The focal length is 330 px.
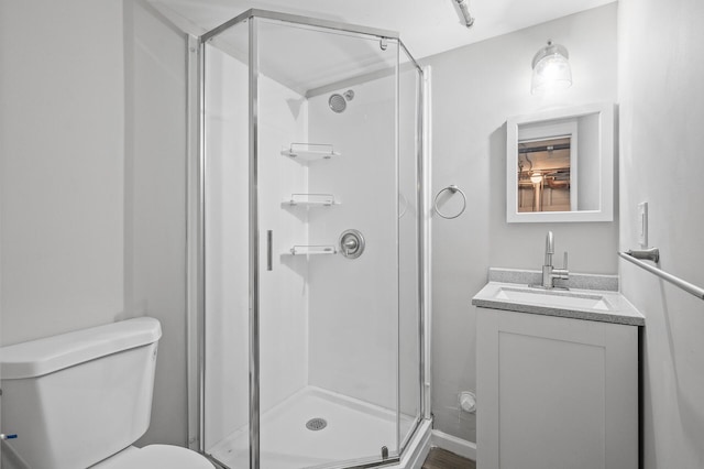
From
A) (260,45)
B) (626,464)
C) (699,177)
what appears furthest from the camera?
(260,45)

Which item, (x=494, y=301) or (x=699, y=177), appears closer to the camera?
(x=699, y=177)

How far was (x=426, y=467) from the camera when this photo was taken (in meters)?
1.73

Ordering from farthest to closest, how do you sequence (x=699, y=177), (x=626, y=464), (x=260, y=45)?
(x=260, y=45)
(x=626, y=464)
(x=699, y=177)

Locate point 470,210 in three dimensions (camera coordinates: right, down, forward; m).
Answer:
(0.66, -0.13, 1.86)

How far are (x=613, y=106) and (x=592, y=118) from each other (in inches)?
3.4

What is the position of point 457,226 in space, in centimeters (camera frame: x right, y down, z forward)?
(60, -5, 190)

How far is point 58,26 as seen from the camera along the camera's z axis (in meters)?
1.16

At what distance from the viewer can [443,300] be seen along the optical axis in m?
1.93

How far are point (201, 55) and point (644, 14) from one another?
179cm

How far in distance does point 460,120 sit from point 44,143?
6.03 ft

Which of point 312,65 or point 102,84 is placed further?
point 312,65

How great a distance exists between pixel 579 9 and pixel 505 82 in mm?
411

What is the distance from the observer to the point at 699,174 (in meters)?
0.69

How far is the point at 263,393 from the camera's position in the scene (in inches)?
67.1

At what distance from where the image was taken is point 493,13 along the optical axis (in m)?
1.62

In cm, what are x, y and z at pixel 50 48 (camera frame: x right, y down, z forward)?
(-103, -63, 114)

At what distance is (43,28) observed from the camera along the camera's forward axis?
1.12 m

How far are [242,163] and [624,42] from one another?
1729mm

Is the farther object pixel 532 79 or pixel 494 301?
pixel 532 79

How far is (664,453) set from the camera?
2.99 ft

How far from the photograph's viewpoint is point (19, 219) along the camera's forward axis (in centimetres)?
107

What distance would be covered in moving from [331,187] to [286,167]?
10.7 inches
